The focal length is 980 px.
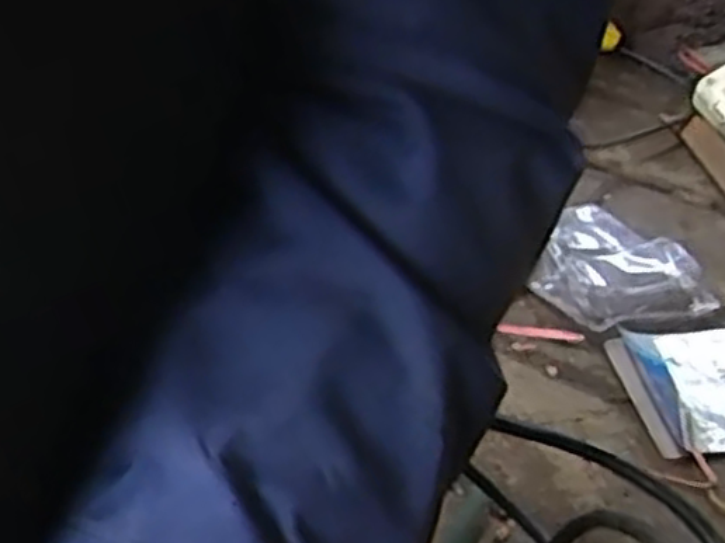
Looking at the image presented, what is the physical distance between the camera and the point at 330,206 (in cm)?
19.7

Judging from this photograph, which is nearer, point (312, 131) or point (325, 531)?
point (325, 531)

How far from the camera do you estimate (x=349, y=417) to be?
0.591ft

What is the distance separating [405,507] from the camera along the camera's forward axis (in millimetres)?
184

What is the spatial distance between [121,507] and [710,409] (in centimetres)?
49.4

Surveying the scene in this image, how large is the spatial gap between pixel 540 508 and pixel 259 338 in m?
0.37

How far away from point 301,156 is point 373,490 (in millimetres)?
68

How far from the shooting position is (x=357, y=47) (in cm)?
19.9

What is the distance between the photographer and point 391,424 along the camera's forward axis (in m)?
0.18

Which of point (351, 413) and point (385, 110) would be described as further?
point (385, 110)

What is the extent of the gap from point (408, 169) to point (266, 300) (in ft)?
0.13

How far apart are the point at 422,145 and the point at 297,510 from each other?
78 mm

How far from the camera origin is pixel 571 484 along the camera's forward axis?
0.55 m

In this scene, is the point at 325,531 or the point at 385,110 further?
the point at 385,110

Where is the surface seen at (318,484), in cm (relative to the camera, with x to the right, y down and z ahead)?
(-0.8, 3.9, 17.4)

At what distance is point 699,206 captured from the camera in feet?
2.58

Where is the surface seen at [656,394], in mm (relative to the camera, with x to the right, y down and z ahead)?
(178, 75, 588)

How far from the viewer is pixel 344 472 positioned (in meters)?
0.18

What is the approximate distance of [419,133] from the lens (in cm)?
20.1

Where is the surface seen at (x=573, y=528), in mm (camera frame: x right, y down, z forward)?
(84, 102, 378)

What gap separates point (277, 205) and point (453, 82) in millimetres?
44
